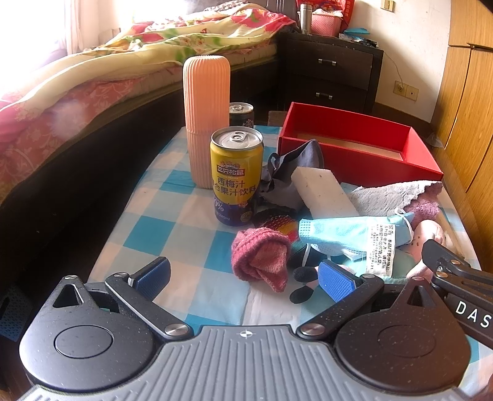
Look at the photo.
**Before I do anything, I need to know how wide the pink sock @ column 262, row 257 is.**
I'd estimate 5.4cm.

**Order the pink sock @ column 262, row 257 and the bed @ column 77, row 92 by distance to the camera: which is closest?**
The pink sock is closer to the camera.

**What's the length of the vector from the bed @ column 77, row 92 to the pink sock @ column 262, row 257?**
roughly 46.4cm

